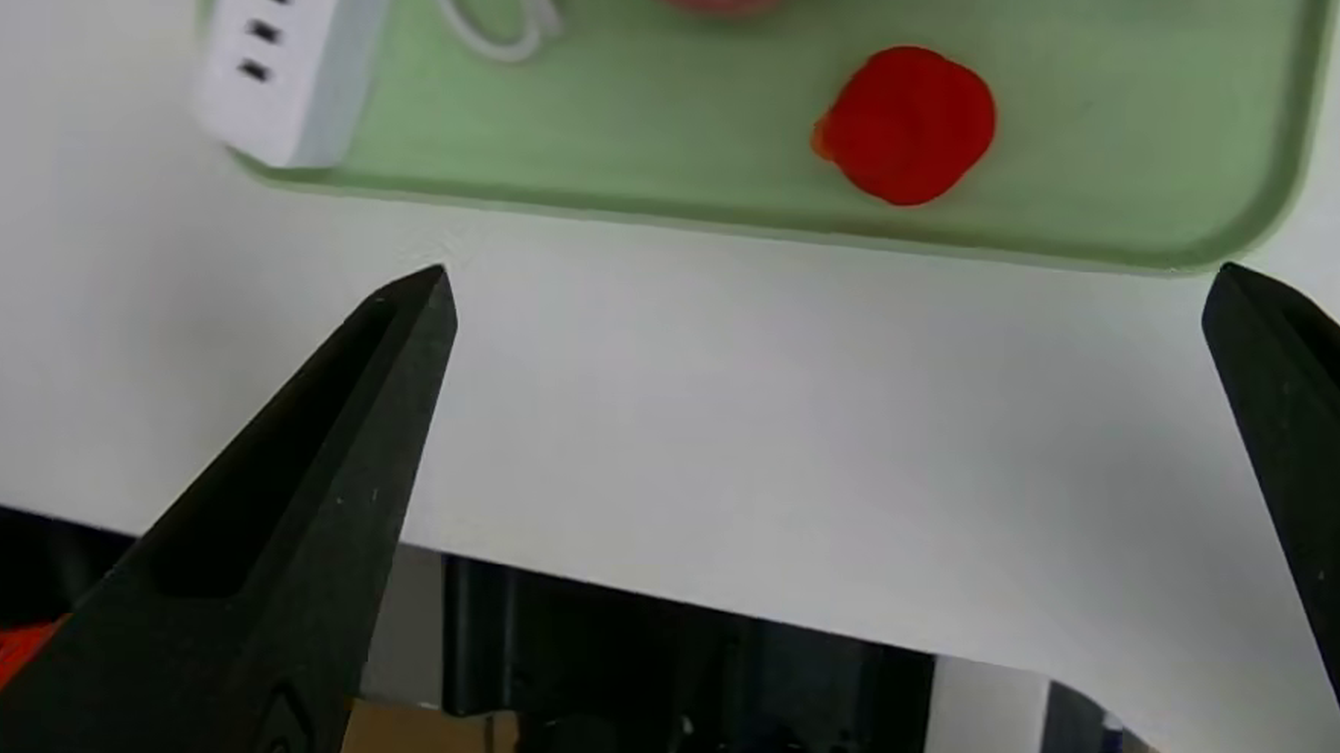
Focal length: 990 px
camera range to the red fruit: 29cm
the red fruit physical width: 4cm
